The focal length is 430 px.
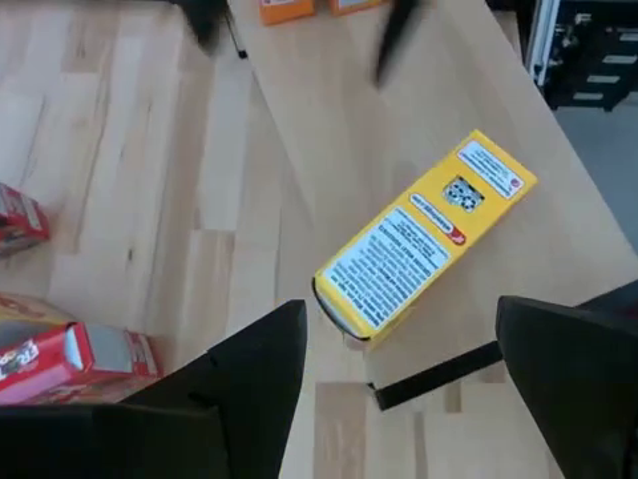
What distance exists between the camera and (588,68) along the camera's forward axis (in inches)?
21.62

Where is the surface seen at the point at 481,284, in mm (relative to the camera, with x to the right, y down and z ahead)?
(109, 30, 278)

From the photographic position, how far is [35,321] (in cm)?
34.7

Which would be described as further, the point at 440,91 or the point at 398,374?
the point at 440,91

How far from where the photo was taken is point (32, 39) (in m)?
0.536

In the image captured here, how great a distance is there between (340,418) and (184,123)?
356 mm

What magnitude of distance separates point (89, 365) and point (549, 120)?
14.81 inches

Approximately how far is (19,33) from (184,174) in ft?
0.899

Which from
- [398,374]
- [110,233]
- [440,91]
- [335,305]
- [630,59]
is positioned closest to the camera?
[335,305]

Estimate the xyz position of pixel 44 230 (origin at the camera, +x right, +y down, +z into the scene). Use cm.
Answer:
(-26.9, -0.8, 45.1)

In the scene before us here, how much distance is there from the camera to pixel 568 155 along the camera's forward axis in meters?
0.308

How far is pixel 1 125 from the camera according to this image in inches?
19.81

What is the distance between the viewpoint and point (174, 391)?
0.221 ft

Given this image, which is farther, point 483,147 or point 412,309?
point 412,309

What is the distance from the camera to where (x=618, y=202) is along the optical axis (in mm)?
1270

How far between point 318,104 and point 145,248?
24.2 centimetres

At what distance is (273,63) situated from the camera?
0.334 m
